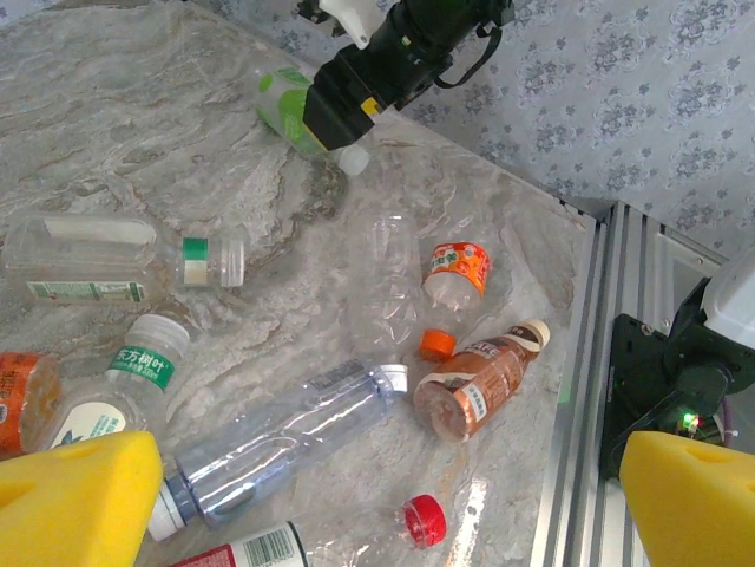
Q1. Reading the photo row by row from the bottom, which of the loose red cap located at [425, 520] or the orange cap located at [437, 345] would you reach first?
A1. the loose red cap

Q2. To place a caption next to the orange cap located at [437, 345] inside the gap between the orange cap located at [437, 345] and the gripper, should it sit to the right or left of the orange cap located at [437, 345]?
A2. left

